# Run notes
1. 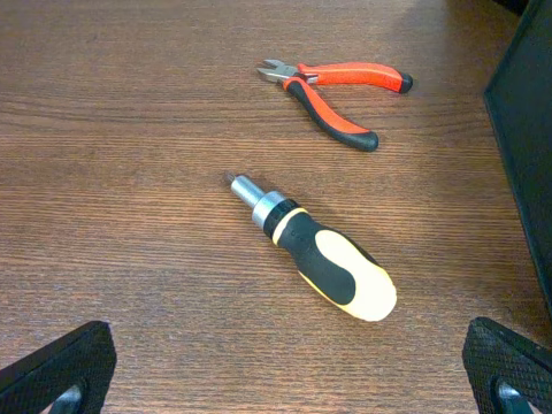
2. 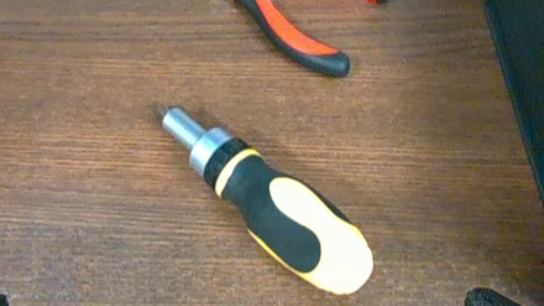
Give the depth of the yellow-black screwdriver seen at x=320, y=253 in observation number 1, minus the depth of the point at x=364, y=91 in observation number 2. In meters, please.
-0.07
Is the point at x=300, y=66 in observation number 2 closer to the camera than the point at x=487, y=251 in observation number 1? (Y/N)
N.
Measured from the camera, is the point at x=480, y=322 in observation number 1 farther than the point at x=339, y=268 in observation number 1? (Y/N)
N.
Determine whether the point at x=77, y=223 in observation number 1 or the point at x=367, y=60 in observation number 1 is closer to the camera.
point at x=77, y=223 in observation number 1
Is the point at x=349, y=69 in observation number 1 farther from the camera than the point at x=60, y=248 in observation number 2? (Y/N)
Y.
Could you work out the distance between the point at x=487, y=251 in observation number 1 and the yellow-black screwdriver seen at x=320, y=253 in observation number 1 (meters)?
0.10
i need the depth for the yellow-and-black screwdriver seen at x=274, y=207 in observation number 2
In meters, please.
0.18
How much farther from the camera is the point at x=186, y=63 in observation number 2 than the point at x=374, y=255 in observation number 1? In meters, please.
0.04
